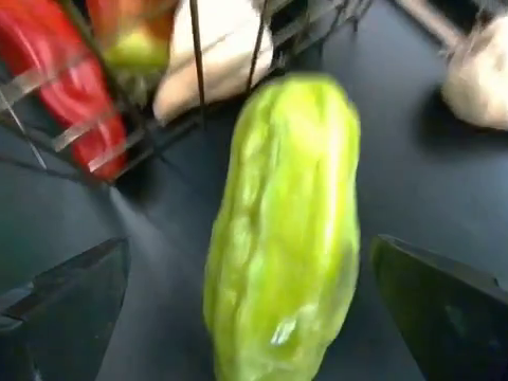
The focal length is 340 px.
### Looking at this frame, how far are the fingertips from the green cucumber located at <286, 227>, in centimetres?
About 1.3 cm straight-line.

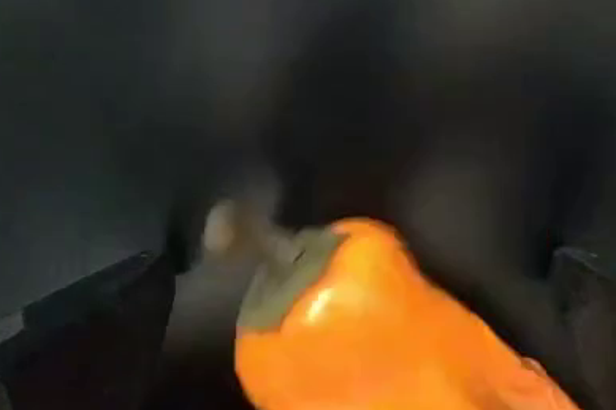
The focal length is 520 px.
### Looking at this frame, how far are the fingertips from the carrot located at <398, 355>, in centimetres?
About 2.2 cm straight-line.

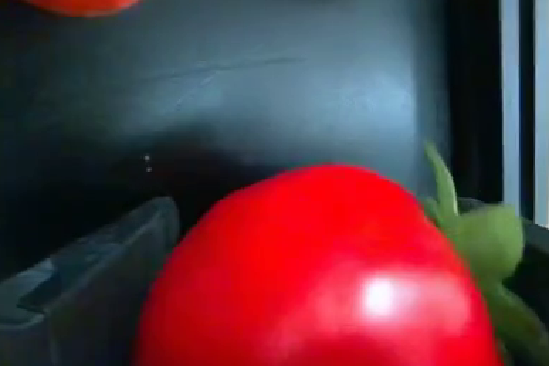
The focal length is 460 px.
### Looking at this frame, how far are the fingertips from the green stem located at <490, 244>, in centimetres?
About 3.9 cm straight-line.

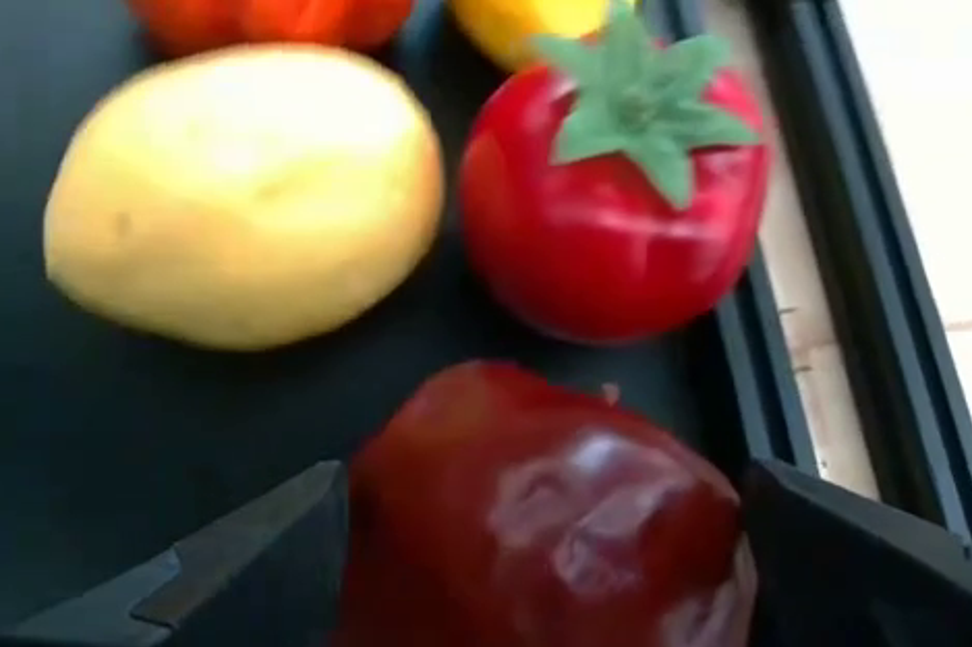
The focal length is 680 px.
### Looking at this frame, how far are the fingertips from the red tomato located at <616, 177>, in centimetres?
About 6.5 cm straight-line.

